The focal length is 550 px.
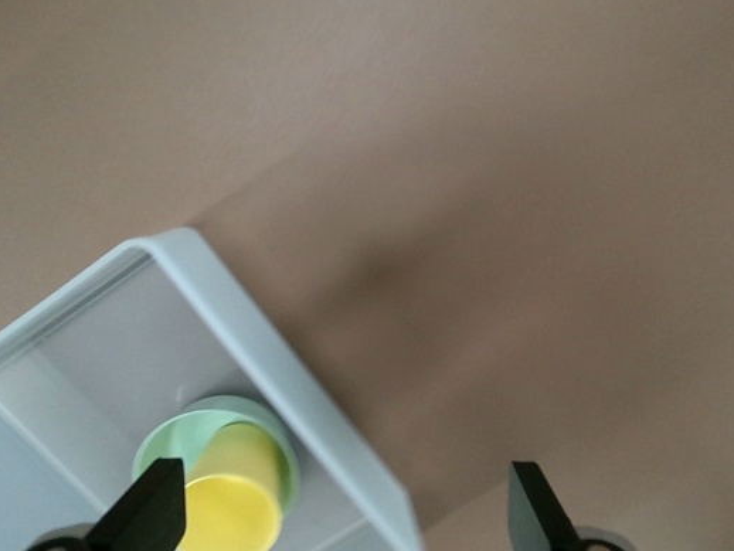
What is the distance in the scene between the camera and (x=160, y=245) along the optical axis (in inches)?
13.37

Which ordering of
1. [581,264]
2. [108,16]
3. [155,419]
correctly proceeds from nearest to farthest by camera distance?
[108,16], [581,264], [155,419]

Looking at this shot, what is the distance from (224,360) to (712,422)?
423mm

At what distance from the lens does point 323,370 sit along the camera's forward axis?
1.472ft

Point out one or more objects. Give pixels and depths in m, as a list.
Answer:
- cup [231,512]: 0.346 m

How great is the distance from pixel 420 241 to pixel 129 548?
1.059 feet

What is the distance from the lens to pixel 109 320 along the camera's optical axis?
42.9cm

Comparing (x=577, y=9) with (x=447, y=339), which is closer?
(x=577, y=9)

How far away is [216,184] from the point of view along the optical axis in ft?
1.321

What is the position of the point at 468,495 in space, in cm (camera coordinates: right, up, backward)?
(9.0, -19.5, -48.9)

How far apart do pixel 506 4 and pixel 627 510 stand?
1.464ft

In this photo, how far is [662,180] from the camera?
1.342 ft

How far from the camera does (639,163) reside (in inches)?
15.95

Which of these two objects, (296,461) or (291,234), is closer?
(291,234)

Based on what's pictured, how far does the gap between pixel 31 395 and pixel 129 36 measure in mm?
289

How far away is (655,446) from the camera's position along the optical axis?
0.479 m

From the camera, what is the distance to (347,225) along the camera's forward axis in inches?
16.29

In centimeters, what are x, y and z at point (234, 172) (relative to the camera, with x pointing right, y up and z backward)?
(-9.6, 7.5, -40.1)
